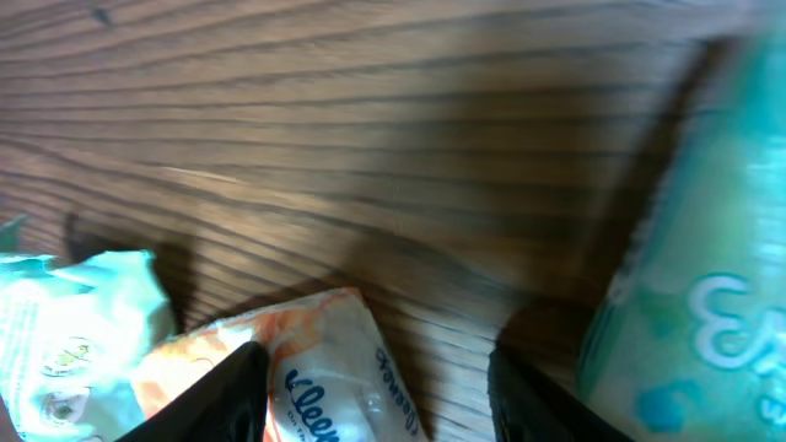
Operator: Find how much the teal packet at (683, 362) is above or below the end effector axis, per the wrist camera.
Robot: up: 0.025 meters
Operator: Can you confirm the teal packet at (683, 362) lies to the right of the end effector? Write 1 for yes and 0 for no.
Robot: 1
